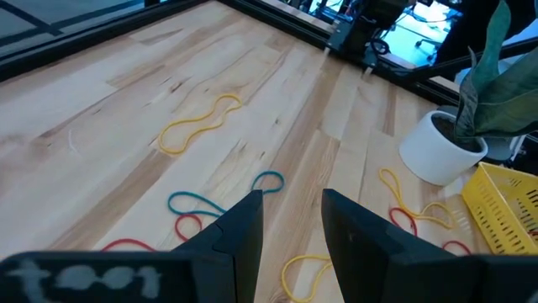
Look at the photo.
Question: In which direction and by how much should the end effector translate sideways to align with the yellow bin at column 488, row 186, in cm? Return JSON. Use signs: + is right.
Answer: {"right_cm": 29.0}

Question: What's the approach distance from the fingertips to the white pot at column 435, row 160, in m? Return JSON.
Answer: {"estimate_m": 0.271}

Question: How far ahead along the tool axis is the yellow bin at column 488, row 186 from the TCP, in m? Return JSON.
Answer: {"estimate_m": 0.239}

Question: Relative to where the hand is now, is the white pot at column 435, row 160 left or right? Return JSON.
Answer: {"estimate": "right"}

